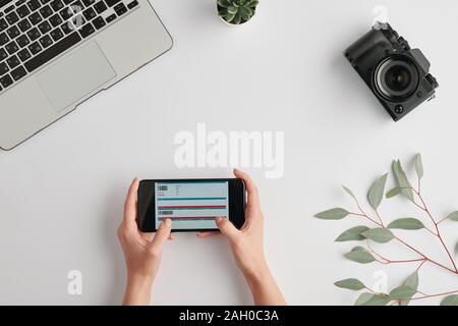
the camera lens at (397, 78) width across: 6.4 centimetres
width of the smartphone in scene: 7.2 centimetres
the laptop key at (52, 51) end-to-end length: 8.9 centimetres
